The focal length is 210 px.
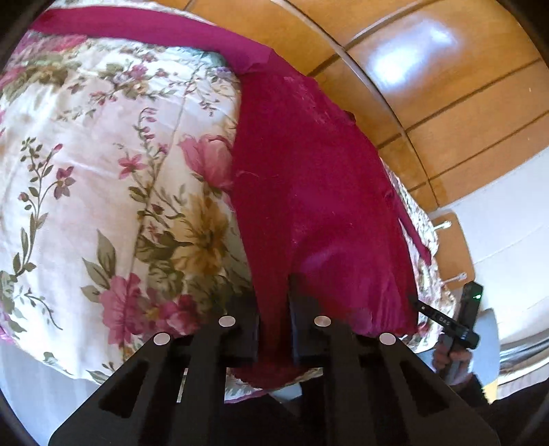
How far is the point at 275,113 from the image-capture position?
0.629 ft

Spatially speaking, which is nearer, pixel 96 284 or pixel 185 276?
pixel 96 284

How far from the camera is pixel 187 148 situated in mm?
117

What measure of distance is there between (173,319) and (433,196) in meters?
1.318

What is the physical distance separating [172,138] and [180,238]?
6.3 cm

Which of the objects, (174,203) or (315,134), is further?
(315,134)

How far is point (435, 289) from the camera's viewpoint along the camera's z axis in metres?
0.650

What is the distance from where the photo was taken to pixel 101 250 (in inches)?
2.64

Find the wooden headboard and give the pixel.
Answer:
[446, 85]

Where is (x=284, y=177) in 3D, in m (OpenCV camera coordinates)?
(0.007, -0.039, 0.157)

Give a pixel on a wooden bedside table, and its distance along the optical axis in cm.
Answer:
(452, 247), 93.2 cm

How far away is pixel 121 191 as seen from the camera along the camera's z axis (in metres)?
0.081

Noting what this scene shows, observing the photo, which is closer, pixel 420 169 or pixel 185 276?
pixel 185 276

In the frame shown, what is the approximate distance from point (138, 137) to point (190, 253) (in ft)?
0.239

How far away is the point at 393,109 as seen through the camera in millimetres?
561

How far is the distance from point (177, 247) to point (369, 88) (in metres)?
0.702

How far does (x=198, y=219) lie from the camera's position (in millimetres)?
107

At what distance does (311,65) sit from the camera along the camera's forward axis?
0.465 metres

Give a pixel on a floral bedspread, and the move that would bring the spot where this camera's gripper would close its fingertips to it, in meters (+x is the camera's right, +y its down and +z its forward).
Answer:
(102, 154), offset (-0.087, -0.072, -0.055)

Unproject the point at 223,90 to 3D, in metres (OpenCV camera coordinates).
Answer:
(-0.051, -0.137, 0.173)
